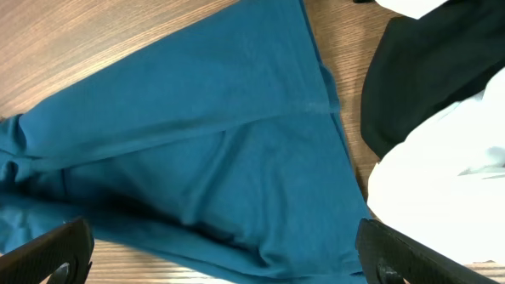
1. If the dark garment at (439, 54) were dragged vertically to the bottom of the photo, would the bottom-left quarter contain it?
no
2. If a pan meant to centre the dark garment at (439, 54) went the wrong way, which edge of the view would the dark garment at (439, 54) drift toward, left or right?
right
